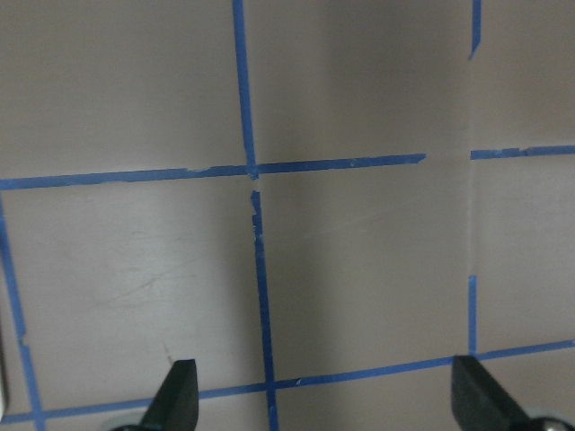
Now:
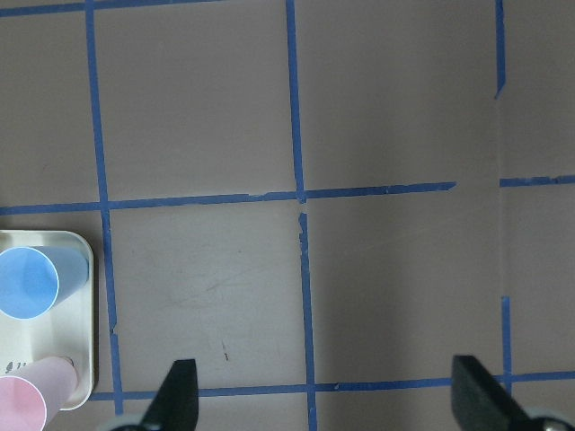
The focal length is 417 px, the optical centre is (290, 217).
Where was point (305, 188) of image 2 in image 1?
[258, 161]
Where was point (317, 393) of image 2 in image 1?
[277, 391]
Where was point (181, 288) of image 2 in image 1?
[108, 286]
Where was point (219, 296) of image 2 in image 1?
[157, 293]
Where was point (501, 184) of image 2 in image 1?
[472, 156]
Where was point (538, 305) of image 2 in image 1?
[503, 282]
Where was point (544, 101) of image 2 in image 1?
[519, 62]
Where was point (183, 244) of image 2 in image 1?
[108, 233]
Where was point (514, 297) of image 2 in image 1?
[480, 275]
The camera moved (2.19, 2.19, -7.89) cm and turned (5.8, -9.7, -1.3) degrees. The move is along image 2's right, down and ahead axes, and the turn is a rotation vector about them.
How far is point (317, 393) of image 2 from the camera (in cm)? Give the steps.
In image 1: (277, 391)
Lens distortion: small
With the camera's turn undone = (277, 391) rotated by (-5.8, 9.7, 1.3) degrees = (344, 445)
Disparity in y = 445 − 393 = 52 px
Pixels from centre = 445 − 217 = 228 px
Depth = (focal length × move down − pixels from centre × move ahead) / disparity = (417 × 2.19 − 228 × (-7.89)) / 52 = (913.23 − (-1798.92)) / 52 = 2712.15 / 52 = 52.2 cm
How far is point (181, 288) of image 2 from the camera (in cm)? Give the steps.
In image 1: (108, 286)
Lens distortion: small
With the camera's turn undone = (108, 286) rotated by (-5.8, 9.7, 1.3) degrees = (182, 322)
Disparity in y = 322 − 288 = 34 px
Pixels from centre = 322 − 217 = 105 px
Depth = (focal length × move down − pixels from centre × move ahead) / disparity = (417 × 2.19 − 105 × (-7.89)) / 34 = (913.23 − (-828.45)) / 34 = 1741.68 / 34 = 51.2 cm
